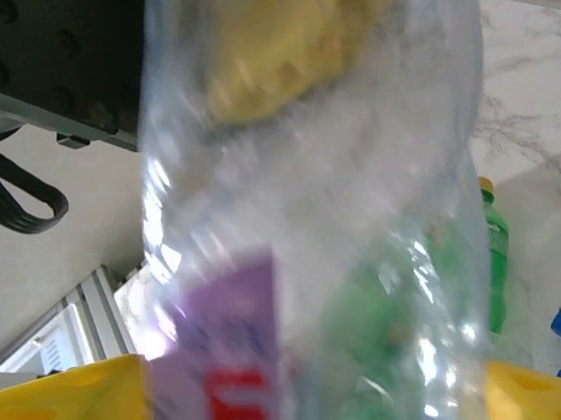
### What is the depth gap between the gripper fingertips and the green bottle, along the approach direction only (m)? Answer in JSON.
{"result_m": 0.311}

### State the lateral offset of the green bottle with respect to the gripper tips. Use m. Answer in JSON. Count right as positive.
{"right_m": 0.168}

